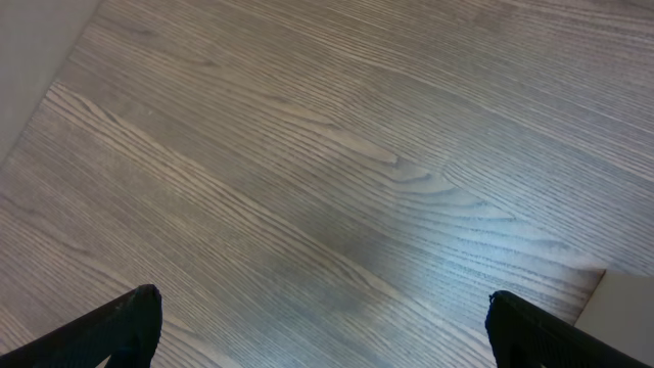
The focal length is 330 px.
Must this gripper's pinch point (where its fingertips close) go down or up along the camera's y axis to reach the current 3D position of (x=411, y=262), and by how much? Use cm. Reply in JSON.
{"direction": "down", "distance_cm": 4.6}

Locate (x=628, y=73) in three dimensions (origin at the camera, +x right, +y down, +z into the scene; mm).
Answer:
(306, -114, 334)

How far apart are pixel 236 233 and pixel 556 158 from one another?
352 mm

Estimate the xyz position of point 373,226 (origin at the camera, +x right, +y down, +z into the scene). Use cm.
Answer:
(4.9, 4.4, 35.8)

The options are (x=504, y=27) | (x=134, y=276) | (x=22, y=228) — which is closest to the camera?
(x=504, y=27)

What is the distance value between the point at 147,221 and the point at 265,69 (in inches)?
9.33

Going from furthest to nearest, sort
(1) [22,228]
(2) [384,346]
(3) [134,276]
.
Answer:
(1) [22,228], (3) [134,276], (2) [384,346]

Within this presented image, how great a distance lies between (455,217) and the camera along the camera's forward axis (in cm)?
34.5

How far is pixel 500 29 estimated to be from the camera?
364mm

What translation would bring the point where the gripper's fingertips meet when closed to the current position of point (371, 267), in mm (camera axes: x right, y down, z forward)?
(47, 53, 257)

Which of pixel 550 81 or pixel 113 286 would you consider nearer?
pixel 550 81

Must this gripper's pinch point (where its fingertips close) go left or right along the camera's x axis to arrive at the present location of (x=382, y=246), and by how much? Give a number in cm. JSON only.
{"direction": "right", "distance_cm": 5.9}

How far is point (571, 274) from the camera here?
1.044 feet

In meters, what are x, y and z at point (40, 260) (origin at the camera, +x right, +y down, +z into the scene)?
(-0.372, 0.097, 0.425)

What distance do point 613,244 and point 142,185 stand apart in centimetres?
52.0

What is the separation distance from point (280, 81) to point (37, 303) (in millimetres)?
416

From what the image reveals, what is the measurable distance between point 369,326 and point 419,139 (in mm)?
206

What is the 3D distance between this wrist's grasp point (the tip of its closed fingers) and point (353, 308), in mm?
273

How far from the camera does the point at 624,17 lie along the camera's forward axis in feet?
1.122

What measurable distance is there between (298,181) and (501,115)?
0.230 meters

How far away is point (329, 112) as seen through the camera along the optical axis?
1.264 ft

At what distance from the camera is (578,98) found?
33.9cm

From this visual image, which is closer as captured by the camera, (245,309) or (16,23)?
(245,309)

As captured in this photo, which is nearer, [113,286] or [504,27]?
[504,27]

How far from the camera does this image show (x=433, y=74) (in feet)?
1.214

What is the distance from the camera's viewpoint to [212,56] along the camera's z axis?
1.394 feet

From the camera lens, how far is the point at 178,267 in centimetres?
39.1
